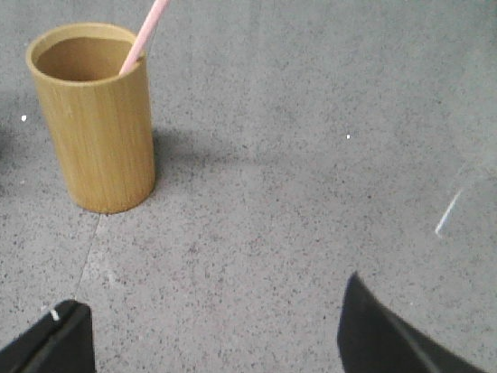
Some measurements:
Aligning the claw with the thin pale pink chopstick in the end effector's frame takes 0.054m left and 0.060m up.
Seen from the camera, the bamboo cylinder lies at a depth of 0.305m.
In this image, the bamboo cylinder sits on the gripper's left.
The axial distance from the jaws to the thin pale pink chopstick is 0.222m.
In the wrist view, the vertical jog that puts the tool tip in line with the bamboo cylinder is 0.025m up.
